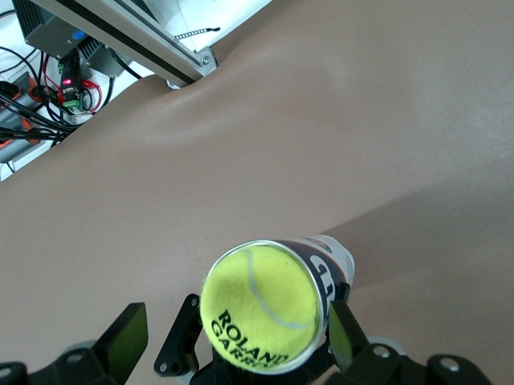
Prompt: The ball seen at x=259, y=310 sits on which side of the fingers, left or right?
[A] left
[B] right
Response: [B]

